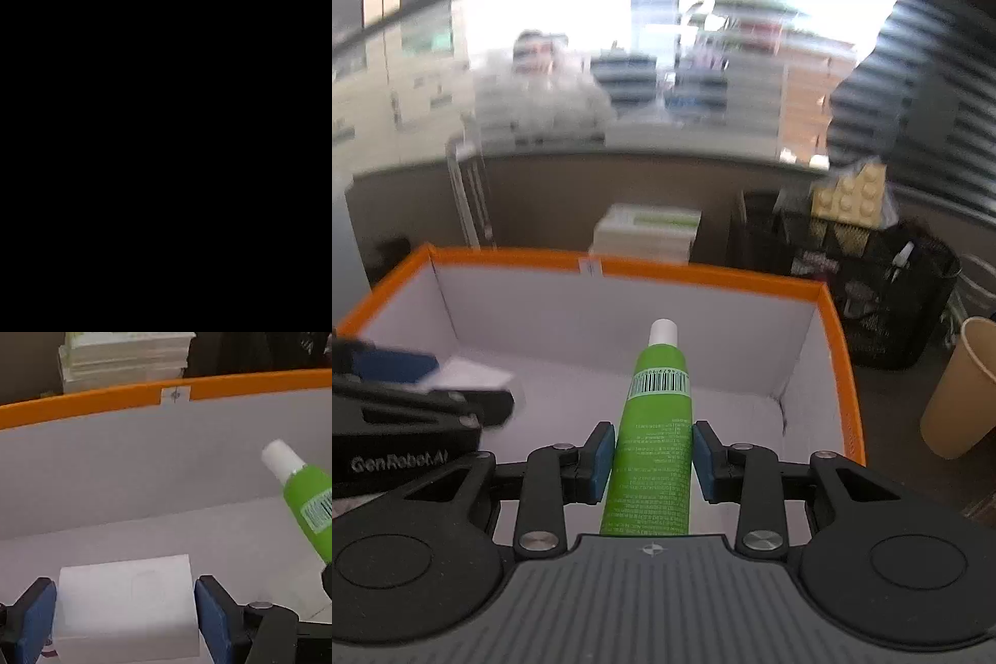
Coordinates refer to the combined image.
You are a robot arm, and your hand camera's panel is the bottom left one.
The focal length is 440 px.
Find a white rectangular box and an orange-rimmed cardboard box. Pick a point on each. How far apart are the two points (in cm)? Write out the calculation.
White rectangular box: pixel (128, 615), depth ≈ 13.3 cm
Orange-rimmed cardboard box: pixel (40, 418), depth ≈ 20.4 cm
Gap across the image ≈ 8.3 cm
Depth gap = 20.4 - 13.3 = 7.1 cm
Straight-line distance = √(gap across the image² + depth gap²) = √(8.3² + 7.1²) = 10.9 cm
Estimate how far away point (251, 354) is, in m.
0.315
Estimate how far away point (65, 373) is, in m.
0.326
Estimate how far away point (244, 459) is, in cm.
25.6
